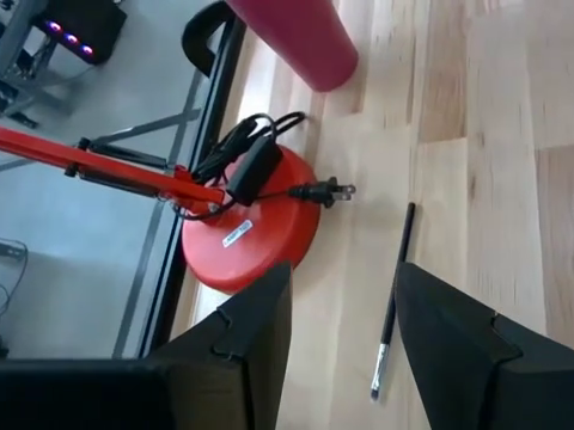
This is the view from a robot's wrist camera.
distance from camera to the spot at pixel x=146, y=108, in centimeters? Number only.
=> 241.9
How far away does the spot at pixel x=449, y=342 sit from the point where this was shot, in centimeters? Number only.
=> 7.1
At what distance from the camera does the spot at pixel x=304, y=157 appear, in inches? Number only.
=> 14.7
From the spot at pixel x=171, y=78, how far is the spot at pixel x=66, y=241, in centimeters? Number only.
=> 115.4
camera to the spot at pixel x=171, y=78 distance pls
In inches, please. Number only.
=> 93.9
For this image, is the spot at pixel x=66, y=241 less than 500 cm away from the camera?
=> Yes.
